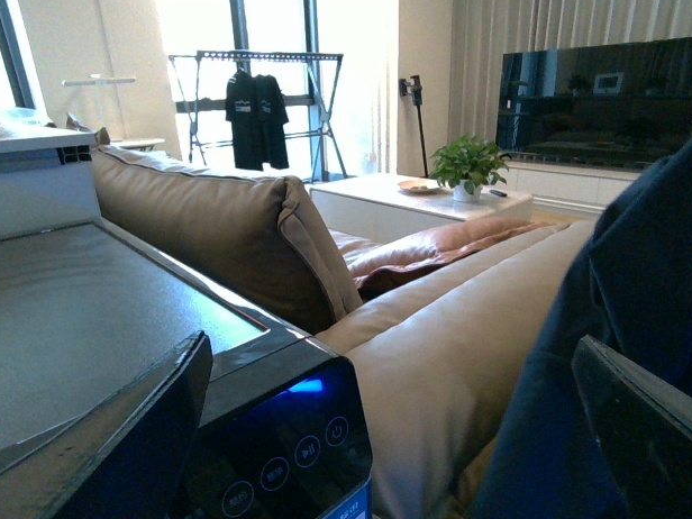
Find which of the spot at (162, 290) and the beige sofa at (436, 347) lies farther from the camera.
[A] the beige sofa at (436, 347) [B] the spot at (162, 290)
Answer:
A
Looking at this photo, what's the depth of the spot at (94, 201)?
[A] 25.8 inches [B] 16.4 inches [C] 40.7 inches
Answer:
A
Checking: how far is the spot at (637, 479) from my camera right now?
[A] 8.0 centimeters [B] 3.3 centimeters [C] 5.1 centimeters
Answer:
A
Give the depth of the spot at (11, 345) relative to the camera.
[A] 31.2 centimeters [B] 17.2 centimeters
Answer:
A
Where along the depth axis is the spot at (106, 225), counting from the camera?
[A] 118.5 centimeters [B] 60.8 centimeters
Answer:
B
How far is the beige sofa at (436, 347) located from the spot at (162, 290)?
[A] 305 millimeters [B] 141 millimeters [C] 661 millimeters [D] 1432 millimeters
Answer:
A
